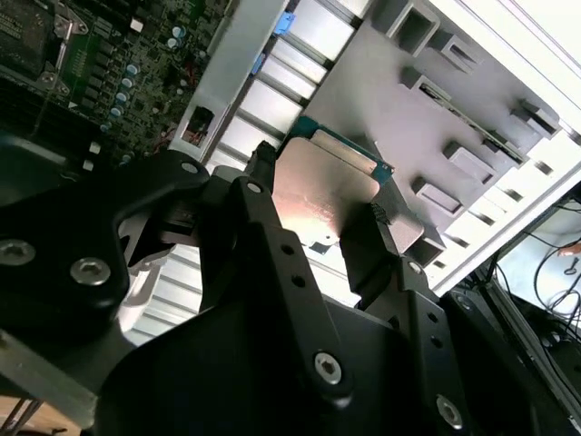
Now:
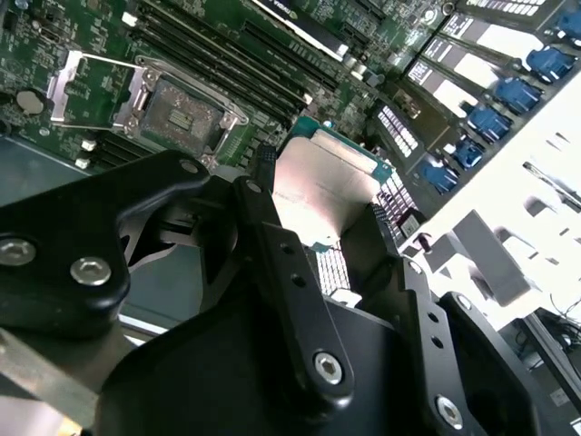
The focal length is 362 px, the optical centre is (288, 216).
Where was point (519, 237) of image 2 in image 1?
[438, 186]
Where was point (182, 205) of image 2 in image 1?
on the gripper
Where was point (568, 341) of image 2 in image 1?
[557, 339]
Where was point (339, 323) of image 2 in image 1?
on the gripper
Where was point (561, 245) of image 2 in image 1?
[491, 199]
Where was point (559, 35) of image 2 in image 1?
out of view
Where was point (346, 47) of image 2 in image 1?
out of view
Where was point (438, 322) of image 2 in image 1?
on the gripper
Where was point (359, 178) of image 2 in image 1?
moved
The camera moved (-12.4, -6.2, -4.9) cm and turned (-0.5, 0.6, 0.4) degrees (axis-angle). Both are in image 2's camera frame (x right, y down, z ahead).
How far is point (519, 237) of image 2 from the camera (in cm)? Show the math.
In image 1: (438, 186)
Lens distortion: small
With the camera's turn undone = (438, 186) rotated by (0.5, -0.6, -0.4) degrees = (433, 182)
Disparity in x = 433 - 519 = -86 px
Pixels from centre = 433 - 288 = 145 px
Depth = (focal length × move right - pixels from centre × move ahead) / disparity = (362 × (-12.4) - 145 × (-4.9)) / (-86) = (-4488.8 - (-710.5)) / (-86) = -3778.3 / (-86) = 43.9 cm
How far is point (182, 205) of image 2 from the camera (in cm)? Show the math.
In image 1: it moves with the camera, so can't triangulate
Estimated depth ≈ 10.0 cm
